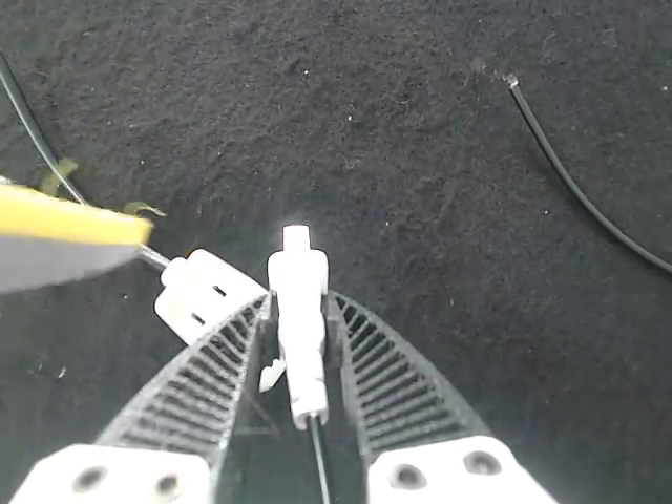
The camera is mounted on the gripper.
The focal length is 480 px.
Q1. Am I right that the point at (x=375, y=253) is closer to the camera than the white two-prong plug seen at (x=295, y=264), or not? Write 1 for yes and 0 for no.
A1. 0

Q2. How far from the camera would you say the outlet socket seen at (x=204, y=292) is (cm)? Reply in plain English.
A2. The outlet socket seen at (x=204, y=292) is at a depth of 16.8 centimeters.

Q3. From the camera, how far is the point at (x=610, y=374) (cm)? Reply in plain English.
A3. The point at (x=610, y=374) sits 16.0 centimeters from the camera.

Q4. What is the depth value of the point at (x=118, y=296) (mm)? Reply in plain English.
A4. In this image, the depth of the point at (x=118, y=296) is roughly 187 millimeters.

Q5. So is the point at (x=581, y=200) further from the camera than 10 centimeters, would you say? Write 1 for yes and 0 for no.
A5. 1

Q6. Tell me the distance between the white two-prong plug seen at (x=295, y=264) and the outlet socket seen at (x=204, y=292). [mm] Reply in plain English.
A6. The outlet socket seen at (x=204, y=292) lies at a distance from the white two-prong plug seen at (x=295, y=264) of about 52 millimeters.

